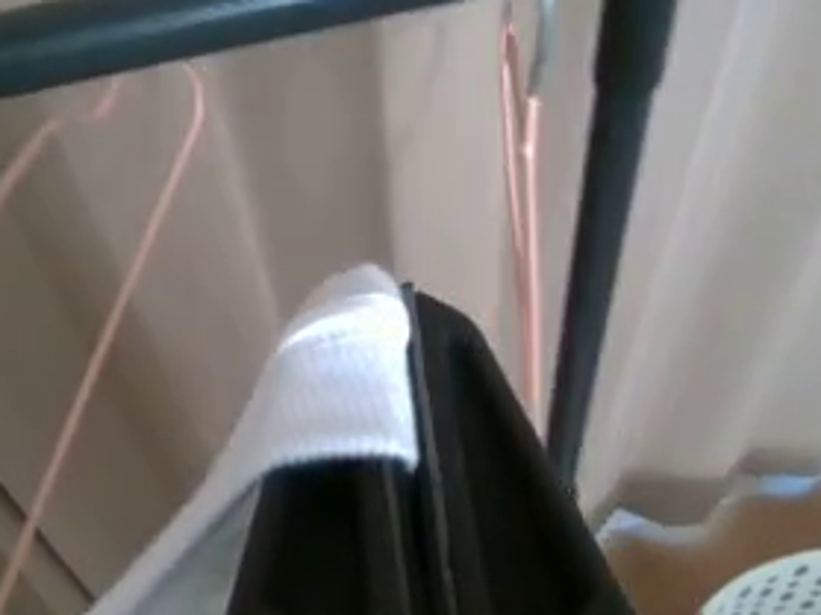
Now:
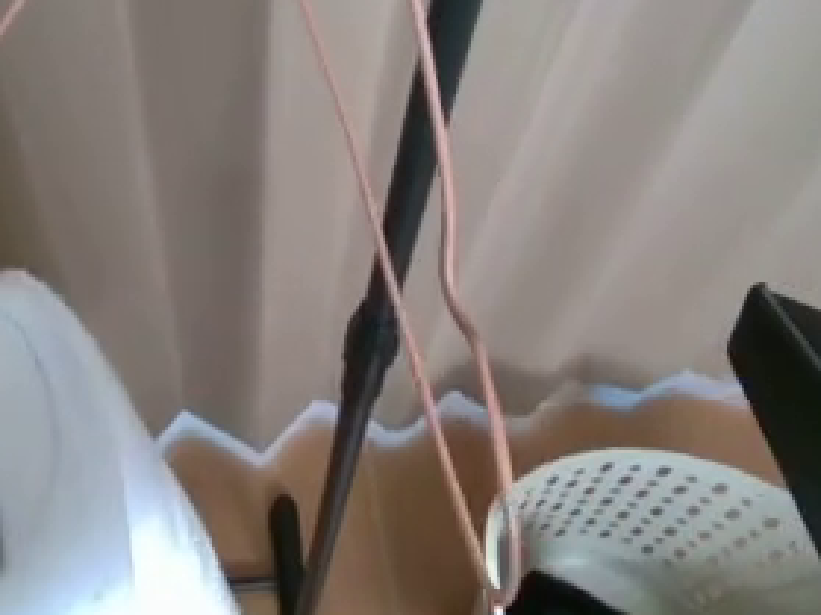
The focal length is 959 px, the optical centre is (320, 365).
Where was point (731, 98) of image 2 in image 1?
out of view
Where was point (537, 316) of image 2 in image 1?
[694, 424]
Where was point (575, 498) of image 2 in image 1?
[771, 606]
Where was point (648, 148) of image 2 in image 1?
[784, 249]
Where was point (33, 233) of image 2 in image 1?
[190, 433]
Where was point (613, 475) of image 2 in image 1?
[809, 577]
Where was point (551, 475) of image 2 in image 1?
[742, 588]
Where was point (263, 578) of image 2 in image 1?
out of view
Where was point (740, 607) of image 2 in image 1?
out of view
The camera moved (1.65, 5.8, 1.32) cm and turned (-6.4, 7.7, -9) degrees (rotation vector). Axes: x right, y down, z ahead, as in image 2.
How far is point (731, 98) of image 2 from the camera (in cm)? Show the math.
Match in image 1: out of view, so can't triangulate
Depth ≈ 85.8 cm
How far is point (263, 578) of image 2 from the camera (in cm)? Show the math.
Match in image 1: out of view, so can't triangulate
Depth ≈ 132.4 cm
